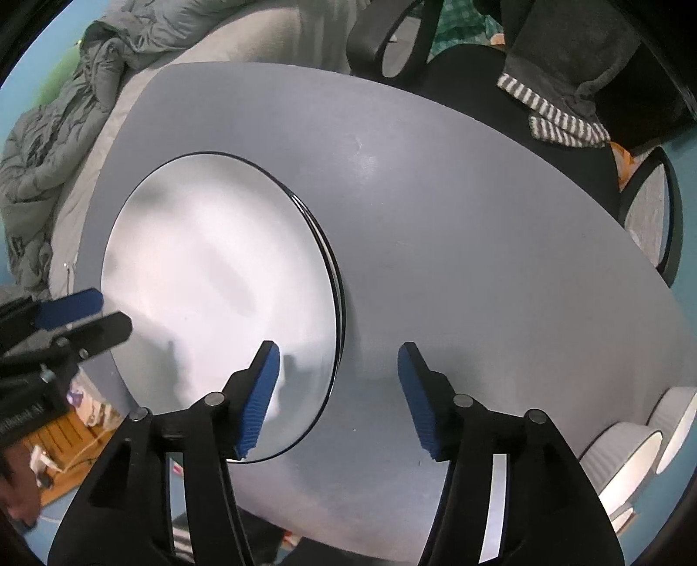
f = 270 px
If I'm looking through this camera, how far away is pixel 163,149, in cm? 16.6
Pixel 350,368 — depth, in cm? 14.9
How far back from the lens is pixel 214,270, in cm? 15.2
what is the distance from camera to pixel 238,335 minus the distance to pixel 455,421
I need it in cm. 8.2
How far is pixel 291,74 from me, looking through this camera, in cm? 15.0
